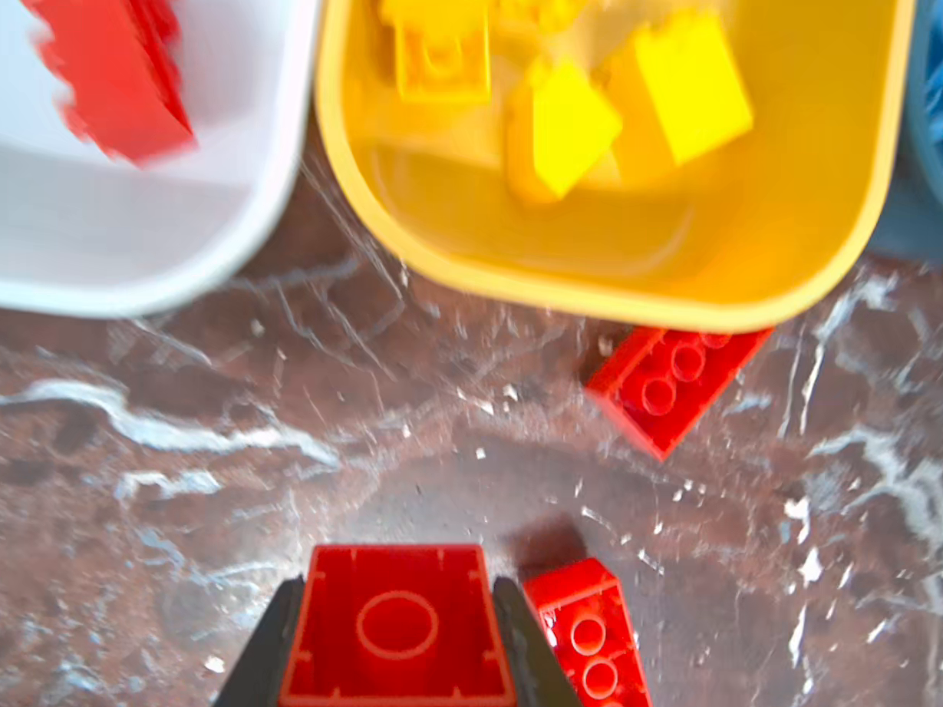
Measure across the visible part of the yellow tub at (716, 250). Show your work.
Physical span: about 16.3 cm
Edges: (321, 39), (900, 104)
Span in pixels = sqrt((900 - 321)^2 + (104 - 39)^2) = 583 px
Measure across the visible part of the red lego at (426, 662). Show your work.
Physical span: about 3.2 cm
Edges: (288, 662), (506, 662)
Span in pixels = 506 - 288 = 218 px
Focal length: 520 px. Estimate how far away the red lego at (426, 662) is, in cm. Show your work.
Distance = focal length * physical span / span in pixels = 520 * 3.2 / 218 = 7.6 cm
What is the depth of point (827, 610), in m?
0.220
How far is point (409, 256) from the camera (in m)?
0.134
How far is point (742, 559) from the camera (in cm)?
21.6
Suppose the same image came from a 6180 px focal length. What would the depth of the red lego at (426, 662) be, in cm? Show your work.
Distance = focal length * physical span / span in pixels = 6180 * 3.2 / 218 = 90.7 cm
